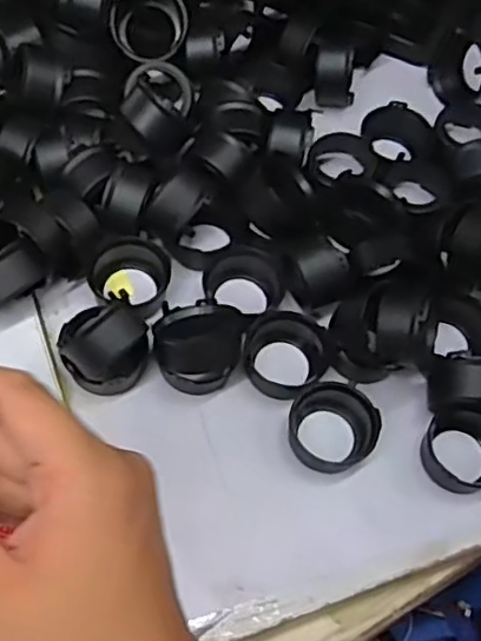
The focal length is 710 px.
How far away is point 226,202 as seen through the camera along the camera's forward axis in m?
0.471

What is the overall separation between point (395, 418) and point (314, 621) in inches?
5.30

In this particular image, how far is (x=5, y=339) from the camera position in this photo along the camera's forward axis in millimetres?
439

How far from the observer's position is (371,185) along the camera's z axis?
487mm

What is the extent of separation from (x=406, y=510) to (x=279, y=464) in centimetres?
8.0

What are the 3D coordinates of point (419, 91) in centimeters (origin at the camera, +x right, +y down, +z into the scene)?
(14.0, -17.9, 59.1)

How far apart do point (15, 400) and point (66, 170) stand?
25.7 cm

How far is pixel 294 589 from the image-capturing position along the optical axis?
395mm

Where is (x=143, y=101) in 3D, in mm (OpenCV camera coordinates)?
(-64, -141, 478)

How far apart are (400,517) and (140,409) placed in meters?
0.171

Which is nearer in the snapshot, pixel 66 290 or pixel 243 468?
pixel 243 468

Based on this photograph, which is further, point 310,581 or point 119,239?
point 119,239

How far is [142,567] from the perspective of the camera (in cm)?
23.5

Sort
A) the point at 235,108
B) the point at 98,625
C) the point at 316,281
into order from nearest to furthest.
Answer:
the point at 98,625 < the point at 316,281 < the point at 235,108

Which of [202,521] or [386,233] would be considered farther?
[386,233]

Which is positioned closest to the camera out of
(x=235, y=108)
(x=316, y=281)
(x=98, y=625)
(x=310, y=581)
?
(x=98, y=625)

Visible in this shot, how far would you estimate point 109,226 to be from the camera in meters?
0.462

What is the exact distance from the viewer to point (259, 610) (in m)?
0.385

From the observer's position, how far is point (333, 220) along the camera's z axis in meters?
0.478

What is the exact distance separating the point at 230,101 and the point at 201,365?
0.664ft

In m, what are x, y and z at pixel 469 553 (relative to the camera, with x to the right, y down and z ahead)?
(0.137, 0.140, 0.419)

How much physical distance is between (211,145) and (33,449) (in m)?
0.316

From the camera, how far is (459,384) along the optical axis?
1.401 ft
